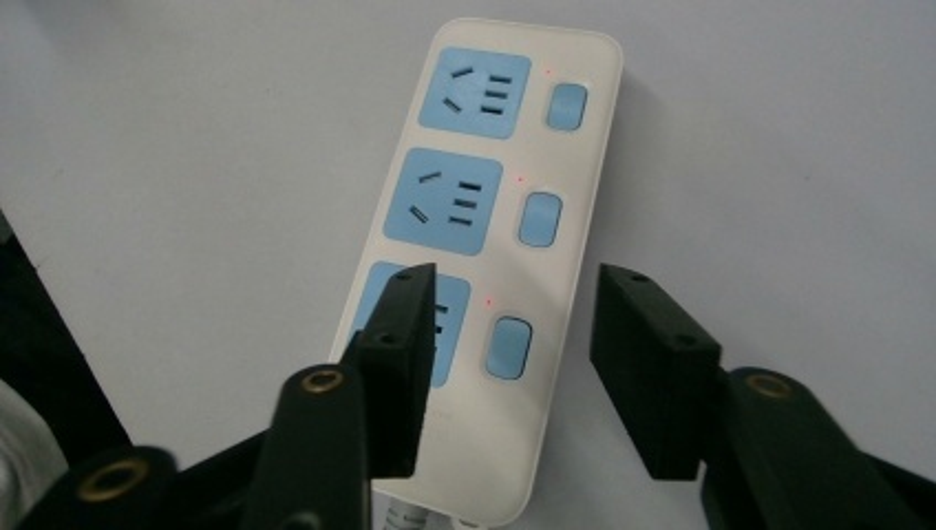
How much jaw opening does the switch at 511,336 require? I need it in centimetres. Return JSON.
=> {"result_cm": 1.1}
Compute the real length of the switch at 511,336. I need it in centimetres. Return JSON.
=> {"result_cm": 1.8}
